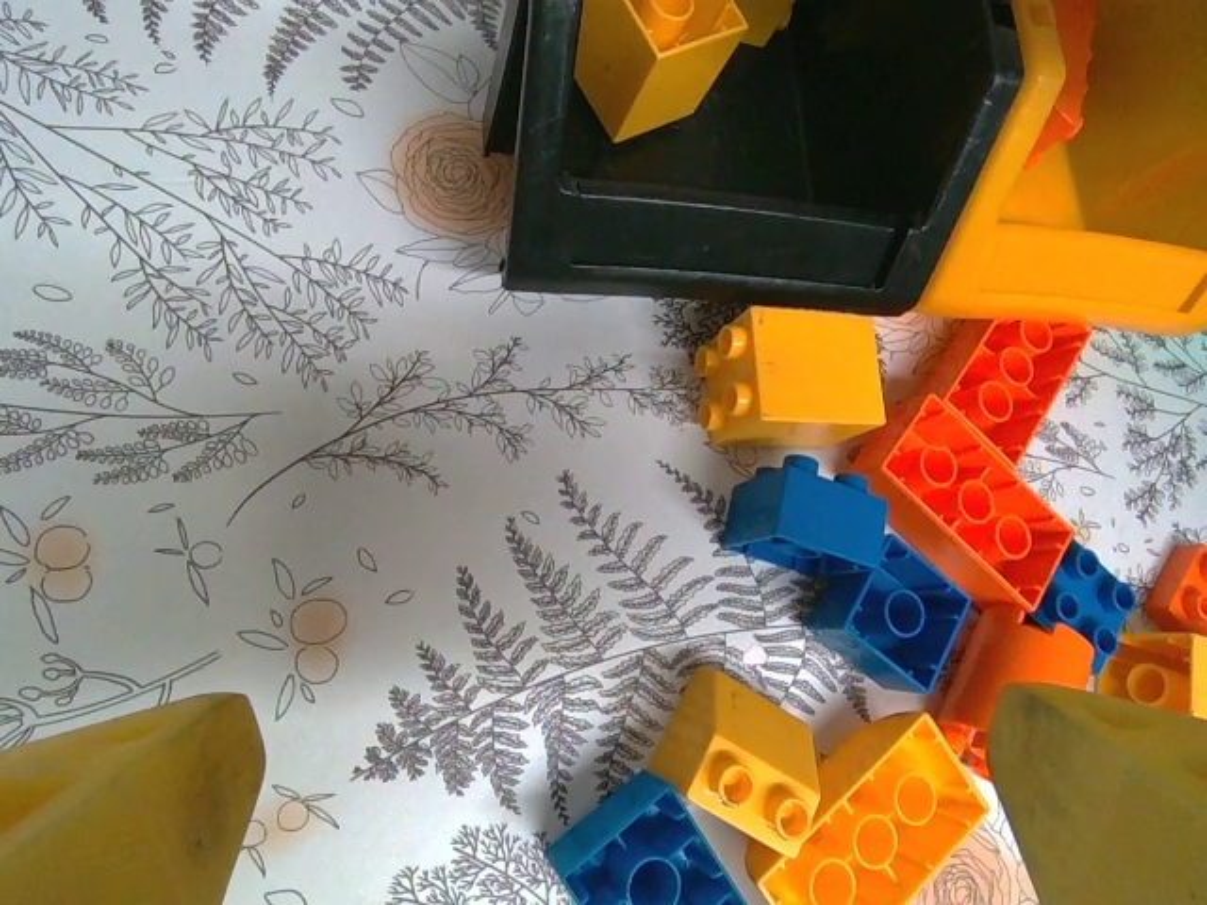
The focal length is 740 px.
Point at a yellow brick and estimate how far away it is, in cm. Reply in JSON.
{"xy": [1158, 670], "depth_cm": 22.5}
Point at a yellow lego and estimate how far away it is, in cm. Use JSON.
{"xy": [736, 753], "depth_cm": 17.0}
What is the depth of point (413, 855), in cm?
17.2
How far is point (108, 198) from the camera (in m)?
0.183
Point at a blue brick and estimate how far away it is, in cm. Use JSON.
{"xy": [798, 519], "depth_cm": 18.5}
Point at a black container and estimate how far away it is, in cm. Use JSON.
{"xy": [815, 183], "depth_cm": 24.1}
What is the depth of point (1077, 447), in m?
0.260
